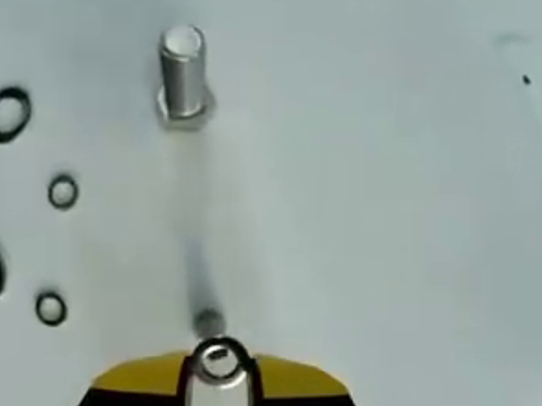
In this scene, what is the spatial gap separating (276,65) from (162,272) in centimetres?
13.2

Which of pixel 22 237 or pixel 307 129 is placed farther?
pixel 307 129

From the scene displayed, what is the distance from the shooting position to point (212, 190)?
19.8 centimetres

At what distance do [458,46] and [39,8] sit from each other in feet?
0.963

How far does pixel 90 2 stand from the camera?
0.203 m

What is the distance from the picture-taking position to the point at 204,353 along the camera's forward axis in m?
0.118

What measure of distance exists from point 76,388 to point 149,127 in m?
0.145

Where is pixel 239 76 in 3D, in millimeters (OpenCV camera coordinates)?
(-16, -71, 212)

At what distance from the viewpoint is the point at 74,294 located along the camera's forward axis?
17.5cm

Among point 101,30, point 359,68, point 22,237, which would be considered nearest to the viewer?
point 22,237

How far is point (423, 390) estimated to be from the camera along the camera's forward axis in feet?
0.667

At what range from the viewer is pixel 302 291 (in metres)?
0.199

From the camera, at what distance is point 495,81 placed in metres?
0.254

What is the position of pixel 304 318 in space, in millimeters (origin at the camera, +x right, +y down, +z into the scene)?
(18, 60, 196)

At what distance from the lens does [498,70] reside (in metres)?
0.257

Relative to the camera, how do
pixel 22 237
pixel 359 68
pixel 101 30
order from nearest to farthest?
pixel 22 237
pixel 101 30
pixel 359 68

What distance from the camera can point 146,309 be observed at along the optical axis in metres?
0.182

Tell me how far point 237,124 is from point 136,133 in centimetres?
5.4

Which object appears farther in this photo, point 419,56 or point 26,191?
point 419,56

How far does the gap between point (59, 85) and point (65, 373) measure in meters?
0.160

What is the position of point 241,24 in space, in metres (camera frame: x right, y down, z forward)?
(-0.015, -0.107, 0.218)

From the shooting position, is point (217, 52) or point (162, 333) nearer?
point (162, 333)

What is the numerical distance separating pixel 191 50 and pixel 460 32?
8.83 inches
